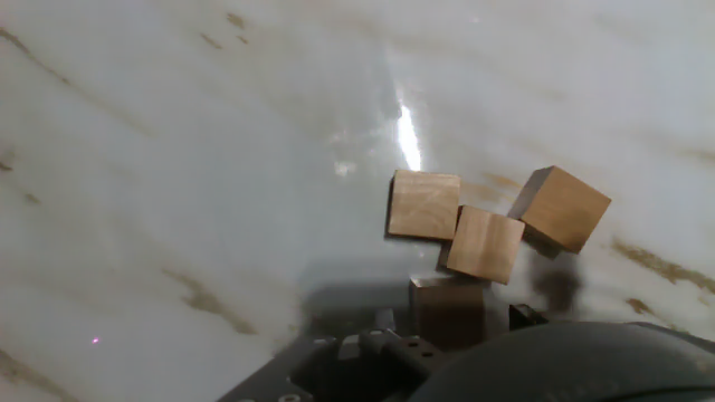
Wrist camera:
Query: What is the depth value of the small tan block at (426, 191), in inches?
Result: 8.2
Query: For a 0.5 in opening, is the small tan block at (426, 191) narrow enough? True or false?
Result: false
